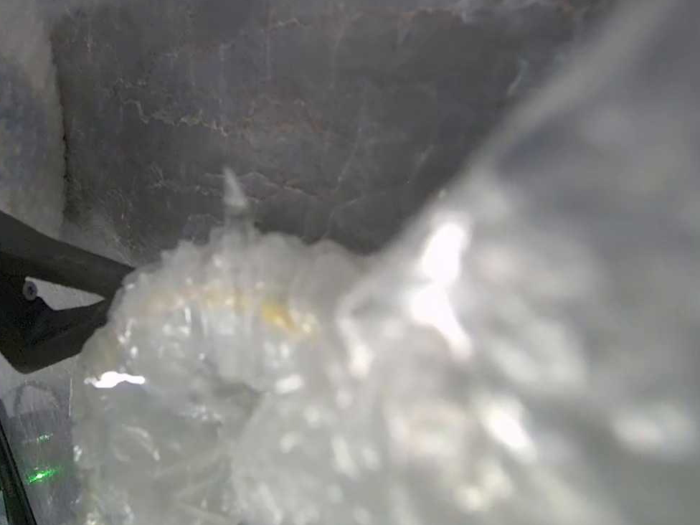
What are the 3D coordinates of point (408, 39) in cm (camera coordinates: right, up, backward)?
(1.1, 4.5, -11.1)

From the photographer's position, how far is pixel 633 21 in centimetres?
8.7

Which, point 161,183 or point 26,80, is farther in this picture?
point 26,80

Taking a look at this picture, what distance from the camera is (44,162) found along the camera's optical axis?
20.8 centimetres

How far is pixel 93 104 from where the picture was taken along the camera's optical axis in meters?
0.214

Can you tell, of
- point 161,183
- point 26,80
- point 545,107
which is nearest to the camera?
point 545,107

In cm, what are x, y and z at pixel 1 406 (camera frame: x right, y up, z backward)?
(-32.2, -12.4, -38.8)

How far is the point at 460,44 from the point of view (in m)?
0.104

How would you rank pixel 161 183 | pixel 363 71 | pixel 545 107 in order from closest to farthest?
pixel 545 107 < pixel 363 71 < pixel 161 183

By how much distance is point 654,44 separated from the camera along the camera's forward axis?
8.6 cm

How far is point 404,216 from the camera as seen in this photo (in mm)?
114

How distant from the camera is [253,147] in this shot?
0.476 ft

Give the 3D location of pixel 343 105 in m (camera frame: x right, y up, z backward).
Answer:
(-0.003, 0.036, -0.123)

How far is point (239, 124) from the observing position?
0.148 m

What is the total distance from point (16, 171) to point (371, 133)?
0.162 metres

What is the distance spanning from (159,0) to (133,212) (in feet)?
0.251

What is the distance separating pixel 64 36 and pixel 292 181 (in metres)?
0.182

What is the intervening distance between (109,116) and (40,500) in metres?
0.295

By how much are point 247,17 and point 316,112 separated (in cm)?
4.0

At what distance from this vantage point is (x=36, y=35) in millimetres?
212

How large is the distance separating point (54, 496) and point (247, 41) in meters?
0.322

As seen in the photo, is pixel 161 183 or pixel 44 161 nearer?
pixel 161 183
